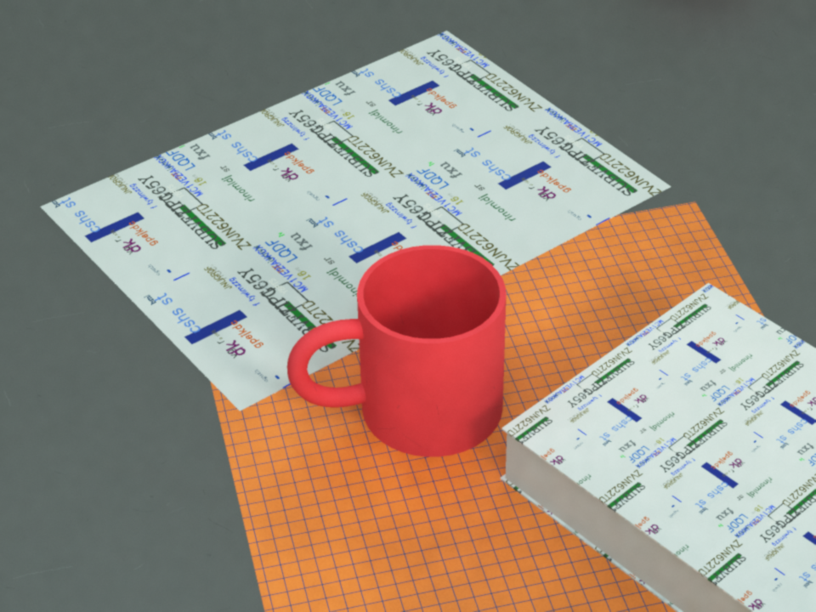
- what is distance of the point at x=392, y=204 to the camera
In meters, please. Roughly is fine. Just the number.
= 1.01
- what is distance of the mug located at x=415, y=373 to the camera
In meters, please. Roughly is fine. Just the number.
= 0.83
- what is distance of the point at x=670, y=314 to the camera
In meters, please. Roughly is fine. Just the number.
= 0.88
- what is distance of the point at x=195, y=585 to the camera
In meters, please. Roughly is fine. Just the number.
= 0.80
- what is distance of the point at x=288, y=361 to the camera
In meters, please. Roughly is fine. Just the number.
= 0.84
